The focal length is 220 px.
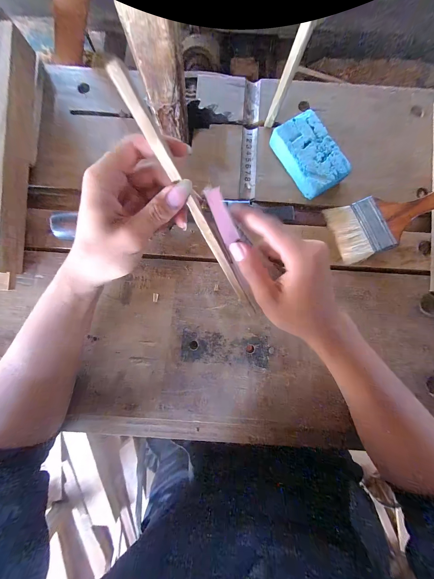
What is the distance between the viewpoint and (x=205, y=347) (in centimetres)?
27.9

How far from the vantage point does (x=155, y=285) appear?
28.8 cm

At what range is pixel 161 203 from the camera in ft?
0.583

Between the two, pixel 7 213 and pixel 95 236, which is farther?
pixel 7 213

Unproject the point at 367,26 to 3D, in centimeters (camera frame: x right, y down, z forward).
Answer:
(29.3, -51.0, 42.4)

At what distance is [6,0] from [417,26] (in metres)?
0.881

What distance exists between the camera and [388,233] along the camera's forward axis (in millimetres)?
276

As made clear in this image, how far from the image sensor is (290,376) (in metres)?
0.274

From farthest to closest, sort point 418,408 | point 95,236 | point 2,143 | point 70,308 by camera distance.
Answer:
point 2,143 → point 418,408 → point 70,308 → point 95,236

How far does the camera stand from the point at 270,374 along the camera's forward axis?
27.5cm

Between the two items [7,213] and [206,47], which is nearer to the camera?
[7,213]

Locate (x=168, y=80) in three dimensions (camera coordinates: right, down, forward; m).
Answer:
(-0.051, -0.220, 0.229)

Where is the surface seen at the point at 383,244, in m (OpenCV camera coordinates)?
(0.210, -0.056, 0.275)

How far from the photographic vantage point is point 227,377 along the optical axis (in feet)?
0.902

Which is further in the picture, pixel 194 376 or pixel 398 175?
pixel 398 175

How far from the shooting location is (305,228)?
11.79 inches

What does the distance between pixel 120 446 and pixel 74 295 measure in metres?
1.170

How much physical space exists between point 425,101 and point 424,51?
22.7cm

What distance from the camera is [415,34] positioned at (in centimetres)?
41.3

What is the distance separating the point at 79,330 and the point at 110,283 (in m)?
0.077

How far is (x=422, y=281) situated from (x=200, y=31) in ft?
1.919

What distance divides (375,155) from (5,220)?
0.495 meters

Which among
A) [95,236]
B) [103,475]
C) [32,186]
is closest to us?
[95,236]
